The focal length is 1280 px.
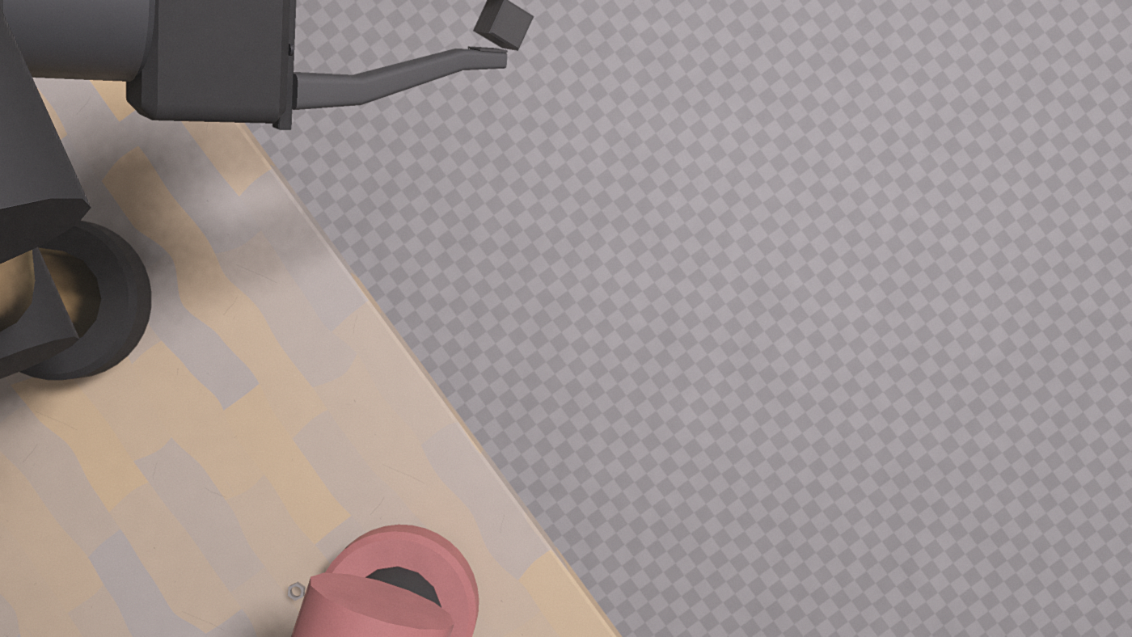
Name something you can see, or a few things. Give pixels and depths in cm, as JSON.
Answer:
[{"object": "block", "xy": [503, 23], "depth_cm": 59.1}]

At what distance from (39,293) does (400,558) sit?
0.26 meters

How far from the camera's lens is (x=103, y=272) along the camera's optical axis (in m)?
0.77

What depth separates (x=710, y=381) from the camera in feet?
5.34

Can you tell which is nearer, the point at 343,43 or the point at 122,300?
the point at 122,300

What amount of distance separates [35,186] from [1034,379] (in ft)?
4.79

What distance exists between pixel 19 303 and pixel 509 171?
1053 millimetres

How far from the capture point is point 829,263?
1.63 metres

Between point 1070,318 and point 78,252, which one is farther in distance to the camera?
point 1070,318

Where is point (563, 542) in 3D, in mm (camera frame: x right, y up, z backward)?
(-4, -285, -1629)

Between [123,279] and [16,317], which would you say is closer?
[16,317]

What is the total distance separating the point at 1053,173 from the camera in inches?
64.14

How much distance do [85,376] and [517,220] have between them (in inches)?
35.02

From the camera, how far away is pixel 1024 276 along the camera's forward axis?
1629 mm

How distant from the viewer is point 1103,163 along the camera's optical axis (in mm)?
1629

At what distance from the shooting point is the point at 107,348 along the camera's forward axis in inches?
30.33

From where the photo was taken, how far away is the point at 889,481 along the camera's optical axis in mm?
1629

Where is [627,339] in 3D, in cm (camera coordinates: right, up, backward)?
(7.8, -2.7, -162.9)
